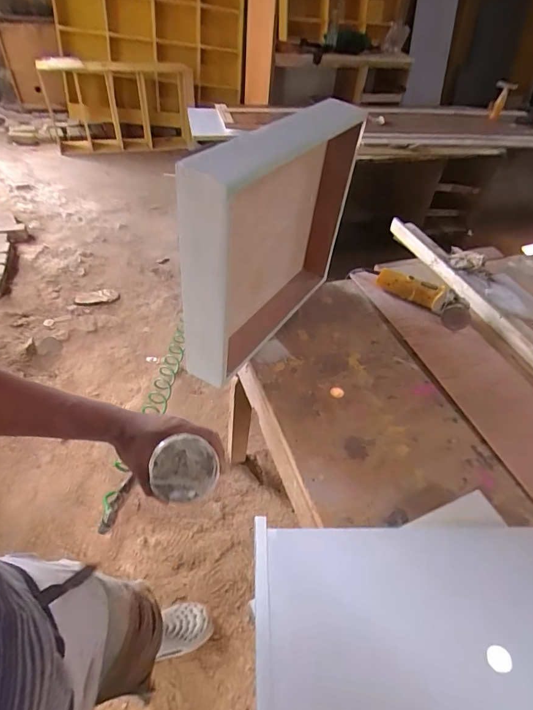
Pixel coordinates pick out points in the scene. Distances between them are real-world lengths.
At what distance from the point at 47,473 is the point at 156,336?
31.16 inches

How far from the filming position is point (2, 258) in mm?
2097

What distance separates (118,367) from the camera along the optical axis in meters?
1.92

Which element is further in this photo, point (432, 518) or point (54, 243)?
point (54, 243)

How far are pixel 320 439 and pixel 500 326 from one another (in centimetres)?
65.2

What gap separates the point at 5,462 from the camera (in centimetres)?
148.5

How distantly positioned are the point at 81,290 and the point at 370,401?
1895 millimetres

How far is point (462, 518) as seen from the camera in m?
0.71

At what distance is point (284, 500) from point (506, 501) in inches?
32.80

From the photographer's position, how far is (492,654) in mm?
563

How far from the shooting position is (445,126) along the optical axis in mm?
2319

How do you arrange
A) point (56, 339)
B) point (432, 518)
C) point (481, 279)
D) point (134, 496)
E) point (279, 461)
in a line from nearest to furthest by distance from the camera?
point (432, 518)
point (279, 461)
point (481, 279)
point (134, 496)
point (56, 339)

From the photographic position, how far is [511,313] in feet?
3.77

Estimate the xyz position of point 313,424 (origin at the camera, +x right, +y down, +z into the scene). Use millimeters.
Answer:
(100, 147, 856)

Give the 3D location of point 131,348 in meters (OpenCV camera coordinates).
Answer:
(-0.663, -0.033, 1.993)

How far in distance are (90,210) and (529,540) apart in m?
2.74

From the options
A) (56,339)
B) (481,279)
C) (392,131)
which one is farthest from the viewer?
(392,131)

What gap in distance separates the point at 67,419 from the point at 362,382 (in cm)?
65.5

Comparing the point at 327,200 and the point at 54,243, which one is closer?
the point at 327,200

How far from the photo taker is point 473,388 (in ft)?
3.15

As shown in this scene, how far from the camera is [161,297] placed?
2.31 meters

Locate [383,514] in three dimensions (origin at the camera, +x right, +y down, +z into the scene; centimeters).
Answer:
(21.7, 29.5, 74.5)

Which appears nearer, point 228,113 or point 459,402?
point 459,402
